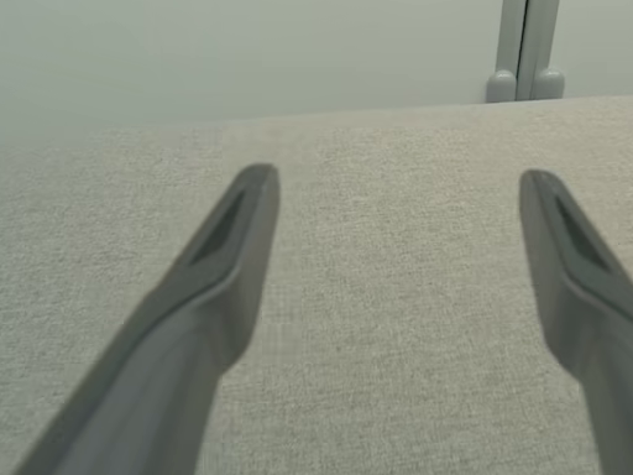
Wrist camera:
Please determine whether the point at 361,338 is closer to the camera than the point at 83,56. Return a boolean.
true
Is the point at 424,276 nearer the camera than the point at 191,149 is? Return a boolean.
true
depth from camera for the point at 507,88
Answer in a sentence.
That's 76.7 cm.
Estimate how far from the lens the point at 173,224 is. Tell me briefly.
31.5 cm, roughly.
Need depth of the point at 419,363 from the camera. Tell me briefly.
Depth: 23.6 cm.
